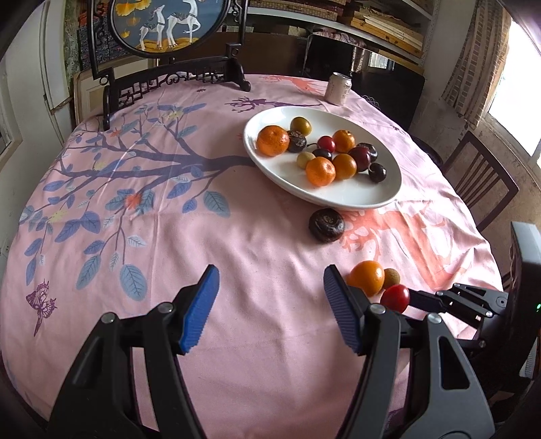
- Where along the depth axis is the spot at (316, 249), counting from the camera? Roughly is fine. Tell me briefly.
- I'd say 9 in.
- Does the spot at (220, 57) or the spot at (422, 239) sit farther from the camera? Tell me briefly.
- The spot at (220, 57) is further.
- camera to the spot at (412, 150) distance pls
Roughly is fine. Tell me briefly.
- 16 in or so.
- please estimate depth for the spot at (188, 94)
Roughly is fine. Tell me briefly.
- Depth: 17 in.
